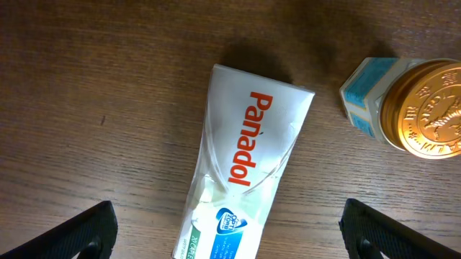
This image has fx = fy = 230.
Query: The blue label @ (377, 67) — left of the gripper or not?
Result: no
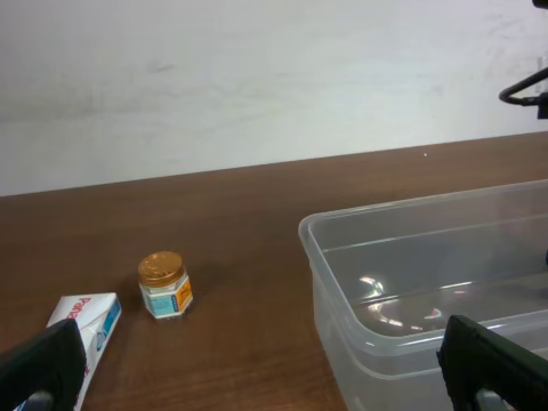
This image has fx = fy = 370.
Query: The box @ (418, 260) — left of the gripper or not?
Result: no
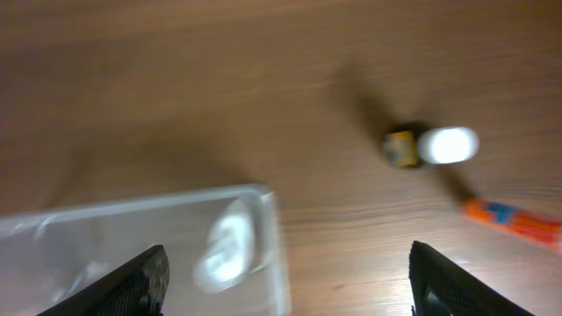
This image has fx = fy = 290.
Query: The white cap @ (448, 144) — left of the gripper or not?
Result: no
